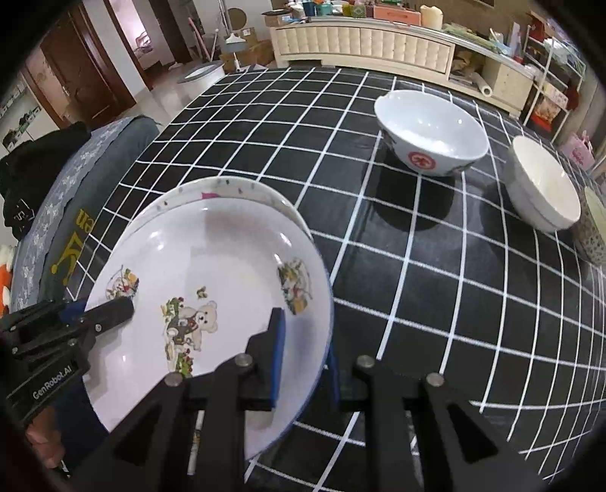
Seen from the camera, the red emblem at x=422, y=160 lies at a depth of 6.2 inches.
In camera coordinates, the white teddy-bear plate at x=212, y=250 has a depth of 6.2 inches.
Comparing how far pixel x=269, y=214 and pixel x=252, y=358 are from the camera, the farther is pixel x=269, y=214.
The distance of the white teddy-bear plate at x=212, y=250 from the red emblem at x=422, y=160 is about 6.9 inches.
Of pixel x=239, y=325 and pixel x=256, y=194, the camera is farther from pixel x=256, y=194.
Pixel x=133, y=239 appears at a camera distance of 5.9 inches.
